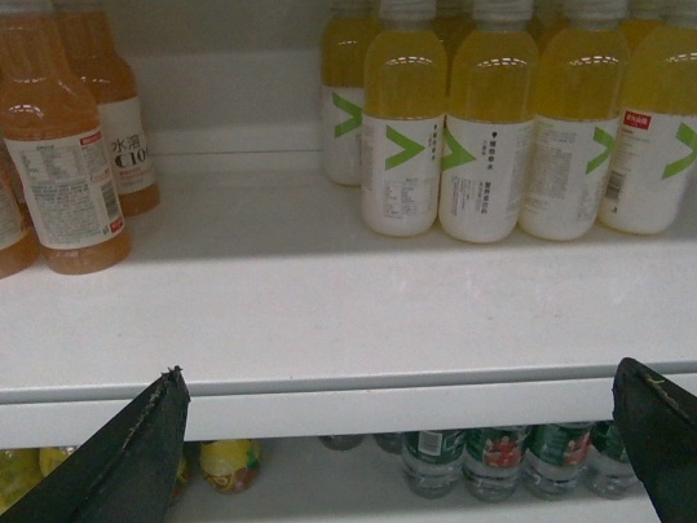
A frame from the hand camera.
Quick one: depth of the spot at pixel 334,482, in inches? -> Along the camera's viewing axis, the spot at pixel 334,482 is 22.2 in out.
What's the distance from my viewpoint to the spot at pixel 16,220, in inches? -> The distance between the camera and the spot at pixel 16,220 comes out to 15.4 in.
How far is the spot at pixel 484,315 from me, looking through this camera, in inches? -> The range from the camera to the spot at pixel 484,315 is 13.6 in.
How far would I have to move to get from the spot at pixel 321,263 to the spot at pixel 579,293 in a straight line, in inches? -> The straight-line distance between the spot at pixel 321,263 and the spot at pixel 579,293 is 7.5 in.
